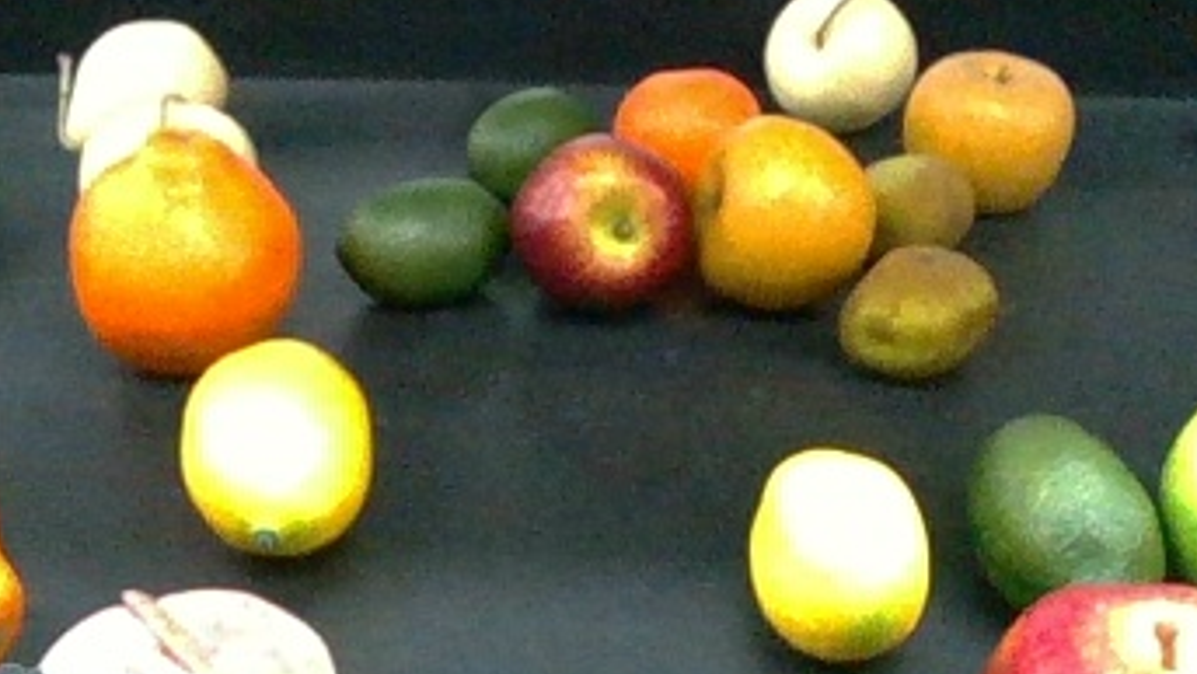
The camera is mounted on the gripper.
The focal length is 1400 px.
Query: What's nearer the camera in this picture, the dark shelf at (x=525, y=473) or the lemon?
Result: lemon
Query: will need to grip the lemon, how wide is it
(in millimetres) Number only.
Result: 56
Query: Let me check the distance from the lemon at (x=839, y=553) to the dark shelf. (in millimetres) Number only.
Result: 157
